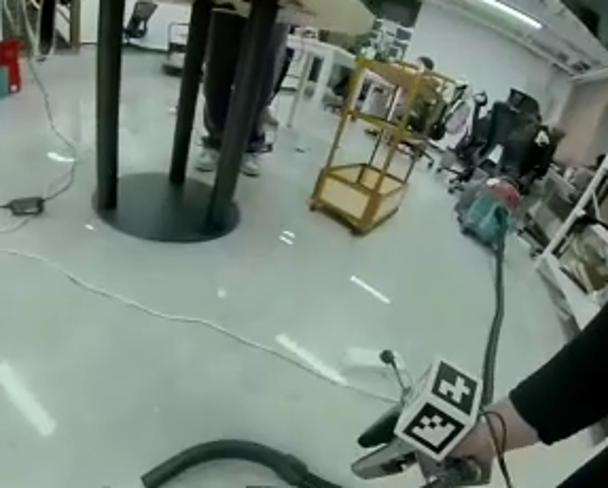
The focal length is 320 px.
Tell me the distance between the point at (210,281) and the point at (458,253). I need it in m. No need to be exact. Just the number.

1.7

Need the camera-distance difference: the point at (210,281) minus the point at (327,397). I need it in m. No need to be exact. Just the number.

0.2

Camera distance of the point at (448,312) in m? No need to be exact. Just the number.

1.3

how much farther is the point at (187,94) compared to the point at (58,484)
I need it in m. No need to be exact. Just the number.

0.9

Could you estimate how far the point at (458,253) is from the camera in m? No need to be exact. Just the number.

2.0

